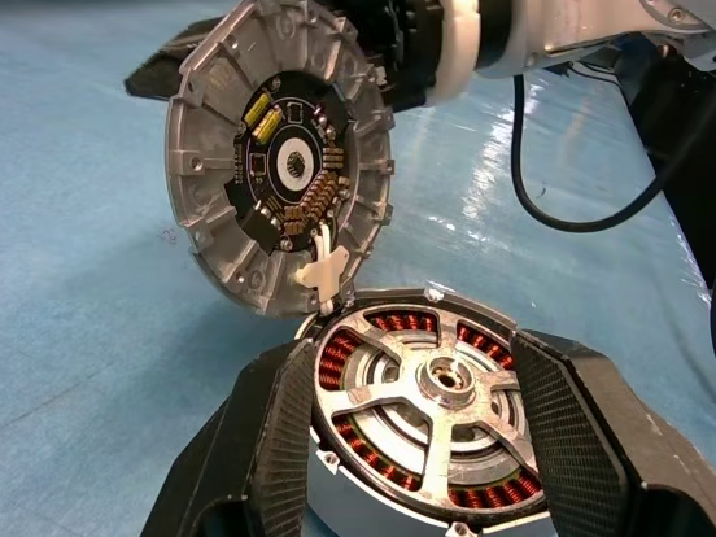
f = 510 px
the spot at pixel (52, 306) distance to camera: 7.3 in.
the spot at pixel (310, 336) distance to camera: 6.2 in.
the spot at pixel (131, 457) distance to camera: 5.8 in.
